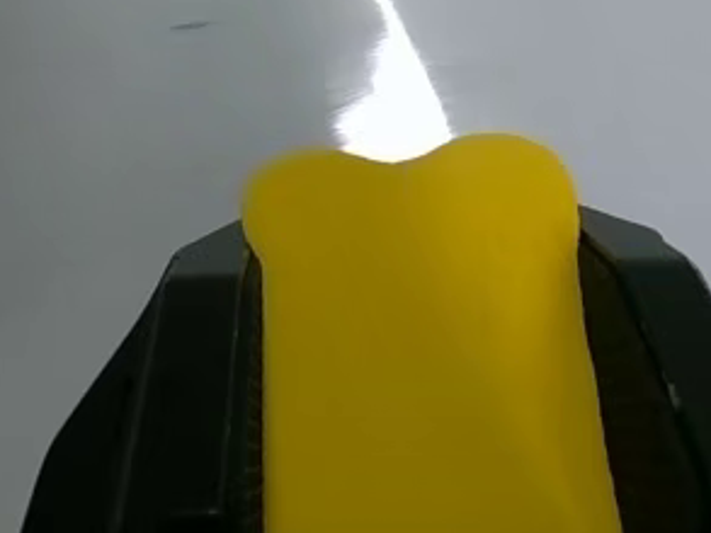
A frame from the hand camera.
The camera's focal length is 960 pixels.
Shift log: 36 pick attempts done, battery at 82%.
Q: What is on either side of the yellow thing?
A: There is a dark, black part on its left and another on its right.
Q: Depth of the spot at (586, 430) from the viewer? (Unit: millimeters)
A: about 83 mm
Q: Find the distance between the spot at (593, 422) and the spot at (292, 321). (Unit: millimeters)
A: about 27 mm
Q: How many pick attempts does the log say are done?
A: The log says 36 pick attempts are done.
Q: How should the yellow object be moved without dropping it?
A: Keep a steady, gentle grip on both sides and move it slowly.
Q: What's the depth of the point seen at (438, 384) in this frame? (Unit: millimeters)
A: about 82 mm
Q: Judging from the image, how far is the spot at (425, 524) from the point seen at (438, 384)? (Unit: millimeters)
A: about 11 mm
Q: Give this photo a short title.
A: Yellow object close to the camera
